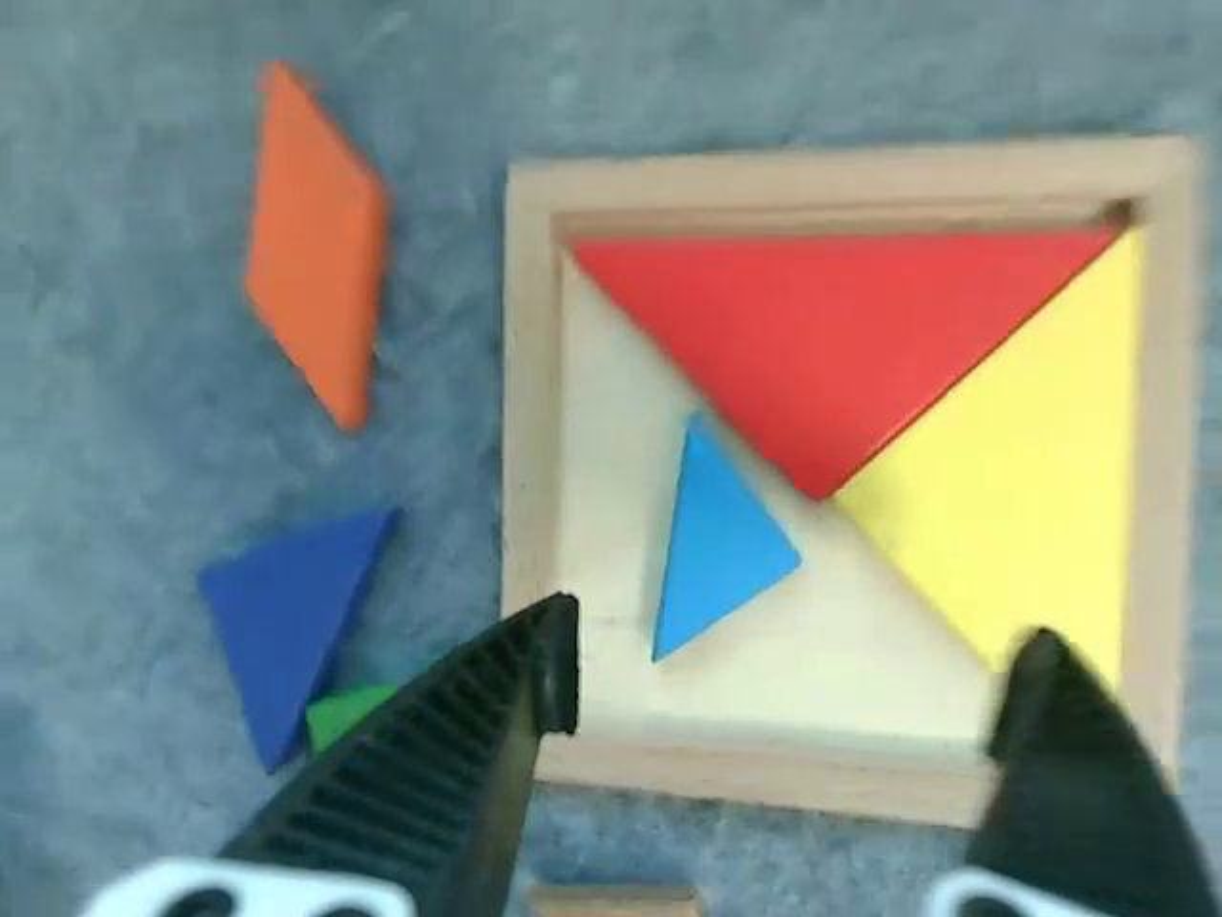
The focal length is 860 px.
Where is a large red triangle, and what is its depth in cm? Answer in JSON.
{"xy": [831, 337], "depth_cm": 15.2}
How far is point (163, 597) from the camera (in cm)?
19.5
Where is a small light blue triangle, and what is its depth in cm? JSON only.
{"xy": [715, 545], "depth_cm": 16.1}
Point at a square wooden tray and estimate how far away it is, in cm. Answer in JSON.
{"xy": [533, 461], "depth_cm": 16.6}
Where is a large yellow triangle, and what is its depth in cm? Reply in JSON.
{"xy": [1024, 507], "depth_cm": 14.7}
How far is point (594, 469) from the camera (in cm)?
17.0
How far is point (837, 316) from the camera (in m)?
0.152
